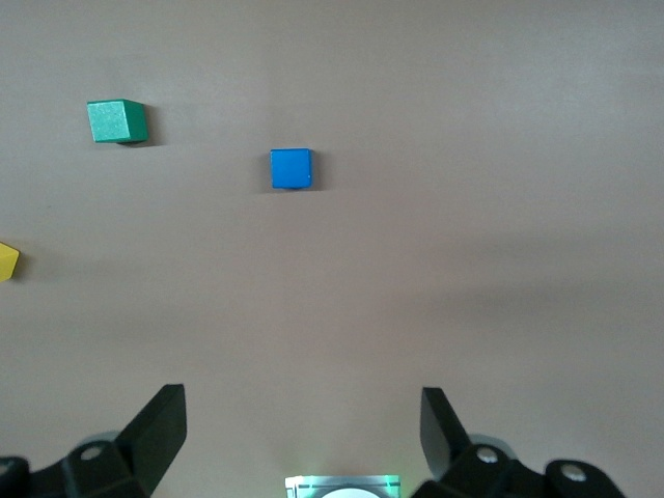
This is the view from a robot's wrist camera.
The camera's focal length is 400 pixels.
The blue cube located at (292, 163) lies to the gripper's left.
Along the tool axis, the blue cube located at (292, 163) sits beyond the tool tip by 0.36 m.
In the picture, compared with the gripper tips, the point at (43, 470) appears lower.
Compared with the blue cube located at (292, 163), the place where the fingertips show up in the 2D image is lower.
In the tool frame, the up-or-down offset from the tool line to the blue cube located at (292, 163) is 0.13 m up.
